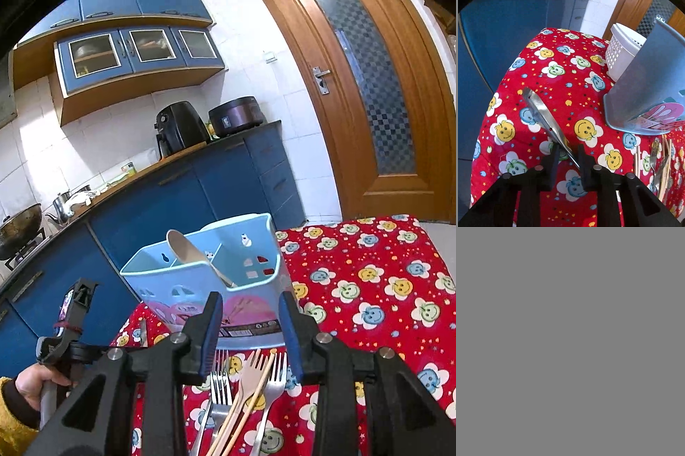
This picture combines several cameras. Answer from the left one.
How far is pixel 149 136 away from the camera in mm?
1228

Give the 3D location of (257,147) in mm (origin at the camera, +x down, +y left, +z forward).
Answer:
(-459, -156, 1156)

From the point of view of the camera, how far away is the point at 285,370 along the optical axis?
0.187 metres

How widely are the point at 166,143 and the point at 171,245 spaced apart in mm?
1025

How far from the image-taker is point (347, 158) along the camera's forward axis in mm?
1125

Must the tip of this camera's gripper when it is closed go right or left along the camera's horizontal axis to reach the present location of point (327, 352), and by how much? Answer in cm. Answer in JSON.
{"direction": "right", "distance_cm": 2.2}

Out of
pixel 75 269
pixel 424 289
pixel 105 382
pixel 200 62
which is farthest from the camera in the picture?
pixel 200 62

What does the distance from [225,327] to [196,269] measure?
0.088 m

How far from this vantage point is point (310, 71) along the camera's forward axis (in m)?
0.950

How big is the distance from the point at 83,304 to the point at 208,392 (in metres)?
0.187

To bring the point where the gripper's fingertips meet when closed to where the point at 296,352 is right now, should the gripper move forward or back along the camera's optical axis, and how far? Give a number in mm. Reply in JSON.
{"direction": "back", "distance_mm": 54}

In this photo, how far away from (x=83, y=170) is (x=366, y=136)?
5.207 ft

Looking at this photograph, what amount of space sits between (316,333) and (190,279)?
0.140 m

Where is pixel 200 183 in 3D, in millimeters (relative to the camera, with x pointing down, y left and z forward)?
(-189, 115, 892)

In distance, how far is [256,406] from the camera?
0.533 feet

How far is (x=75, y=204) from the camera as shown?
53.1 cm

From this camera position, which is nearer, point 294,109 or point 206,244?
point 206,244

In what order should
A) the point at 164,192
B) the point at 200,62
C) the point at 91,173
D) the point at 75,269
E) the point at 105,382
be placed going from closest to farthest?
the point at 105,382 → the point at 75,269 → the point at 164,192 → the point at 91,173 → the point at 200,62

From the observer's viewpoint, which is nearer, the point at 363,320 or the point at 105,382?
the point at 105,382

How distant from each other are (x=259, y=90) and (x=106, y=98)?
96.7cm

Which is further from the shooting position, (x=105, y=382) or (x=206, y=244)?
(x=206, y=244)

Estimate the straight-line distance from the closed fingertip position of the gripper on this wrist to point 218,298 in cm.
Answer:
2.4

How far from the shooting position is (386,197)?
1.059 metres

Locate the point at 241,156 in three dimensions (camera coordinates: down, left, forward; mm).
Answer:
(-373, -64, 1066)

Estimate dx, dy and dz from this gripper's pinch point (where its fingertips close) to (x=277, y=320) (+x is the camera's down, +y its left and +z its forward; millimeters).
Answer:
(49, -36, 77)

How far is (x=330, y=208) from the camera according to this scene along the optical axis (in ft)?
4.649

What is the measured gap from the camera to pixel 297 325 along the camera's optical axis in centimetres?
8.3
